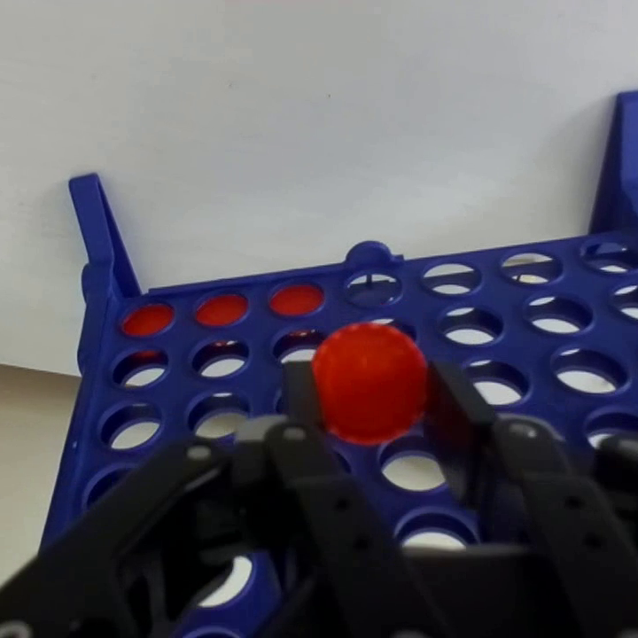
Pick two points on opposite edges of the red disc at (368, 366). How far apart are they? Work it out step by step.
Actual size ≈ 3.2 cm
Edges: (359, 324), (386, 442)
Size in the image = sqrt((386 - 359)^2 + (442 - 324)^2) = 121 px
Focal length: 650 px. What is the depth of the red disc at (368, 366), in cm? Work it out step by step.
Depth = focal length * actual size / size in the image = 650 * 3.2 / 121 = 17.2 cm
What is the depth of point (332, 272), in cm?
30.4
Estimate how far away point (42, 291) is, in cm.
36.9
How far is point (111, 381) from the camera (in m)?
0.273
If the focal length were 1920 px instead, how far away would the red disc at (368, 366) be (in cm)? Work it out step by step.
Depth = focal length * actual size / size in the image = 1920 * 3.2 / 121 = 50.8 cm
